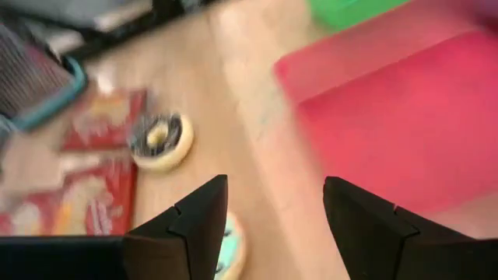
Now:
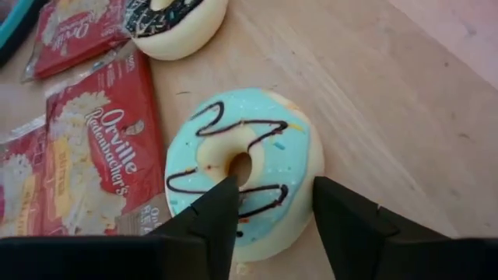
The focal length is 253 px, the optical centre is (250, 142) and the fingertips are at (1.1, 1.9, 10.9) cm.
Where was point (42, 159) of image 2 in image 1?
[48, 212]
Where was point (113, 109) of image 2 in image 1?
[107, 194]
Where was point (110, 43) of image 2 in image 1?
[118, 146]
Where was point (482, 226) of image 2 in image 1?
out of view
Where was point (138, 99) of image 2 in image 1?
[124, 192]
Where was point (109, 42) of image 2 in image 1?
[118, 145]
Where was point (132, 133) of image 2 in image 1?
[114, 213]
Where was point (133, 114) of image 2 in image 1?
[118, 201]
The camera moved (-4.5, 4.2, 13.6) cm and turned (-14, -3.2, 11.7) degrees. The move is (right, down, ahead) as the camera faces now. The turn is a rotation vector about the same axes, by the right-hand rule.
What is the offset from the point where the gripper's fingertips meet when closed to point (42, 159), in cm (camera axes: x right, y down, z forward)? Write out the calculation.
Match in image 1: (48, 212)
Lens distortion: small
Corrected for the turn = (48, 212) rotated by (14, 3.2, -11.7) degrees = (90, 182)
Shift in x = 90 - 42 = 48 px
Pixels from centre = 90 - 250 = -160 px
Depth = (focal length * move right - pixels from centre * move ahead) / shift = (253 * (-4.5) - (-160) * 13.6) / 48 = (-1138.5 - (-2176)) / 48 = 1037.5 / 48 = 21.6 cm
Right of the camera: about -18.0 cm
Down from the camera: about 1.5 cm
From the fingertips = (right, down, depth) - fingertips = (-18.0, 1.5, 21.6) - (1.1, 1.9, 10.9) = (-19.1, -0.4, 10.7) cm
Would the fingertips close on that exact spot? no
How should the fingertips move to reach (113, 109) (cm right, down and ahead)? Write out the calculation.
Match in image 1: (107, 194)
Lens distortion: small
Corrected for the turn = (107, 194) rotated by (14, 3.2, -11.7) degrees = (136, 156)
Shift in y = 156 - 109 = 47 px
Pixels from centre = 156 - 142 = 14 px
Depth = (focal length * move down - pixels from centre * move ahead) / shift = (253 * 4.2 - 14 * 13.6) / 47 = (1062.6 - 190.4) / 47 = 872.2 / 47 = 18.6 cm
Right of the camera = (x - centre x) * depth / focal length = (113 - 250) * 18.6 / 253 = -10.1 cm
Down from the camera = (y - centre y) * depth / focal length = (109 - 142) * 18.6 / 253 = -2.4 cm
From the fingertips = (right, down, depth) - fingertips = (-10.1, -2.4, 18.6) - (1.1, 1.9, 10.9) = (-11.2, -4.3, 7.7) cm
Would the fingertips close on that exact spot? no
